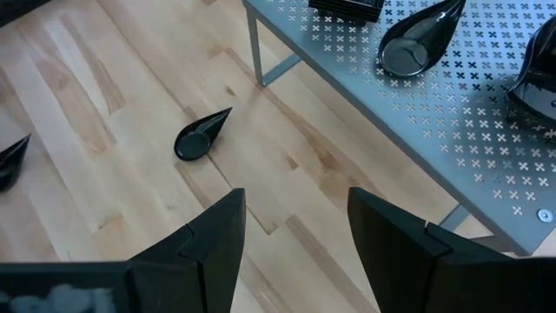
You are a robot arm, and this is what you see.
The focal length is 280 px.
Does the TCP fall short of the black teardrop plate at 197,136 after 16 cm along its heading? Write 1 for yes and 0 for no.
1
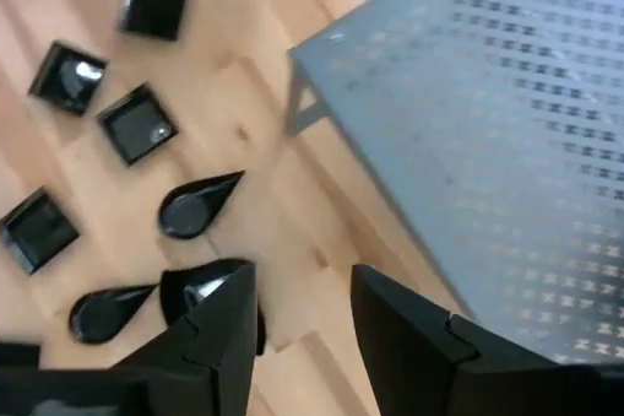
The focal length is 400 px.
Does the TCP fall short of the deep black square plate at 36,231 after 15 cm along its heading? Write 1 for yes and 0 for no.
1
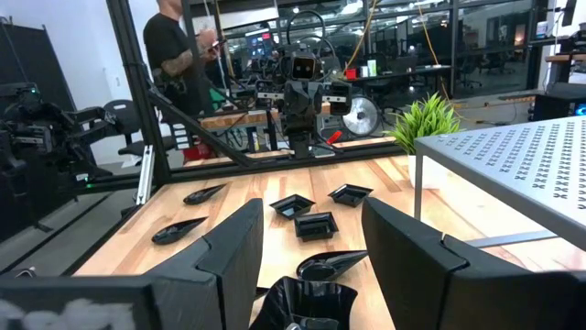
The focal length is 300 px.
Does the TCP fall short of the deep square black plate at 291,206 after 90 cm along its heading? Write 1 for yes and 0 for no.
0
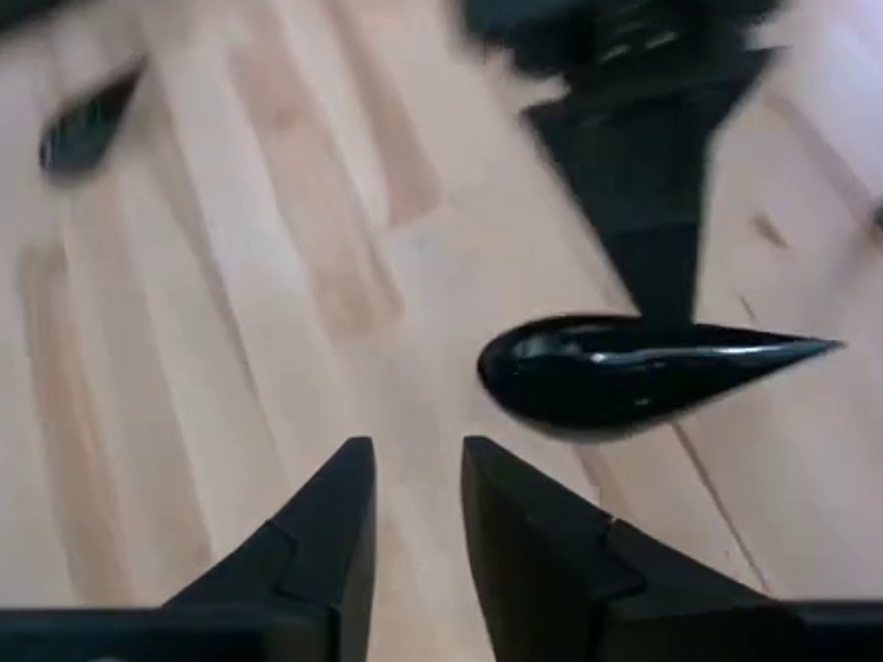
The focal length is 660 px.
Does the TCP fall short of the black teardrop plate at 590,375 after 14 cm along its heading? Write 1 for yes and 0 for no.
0
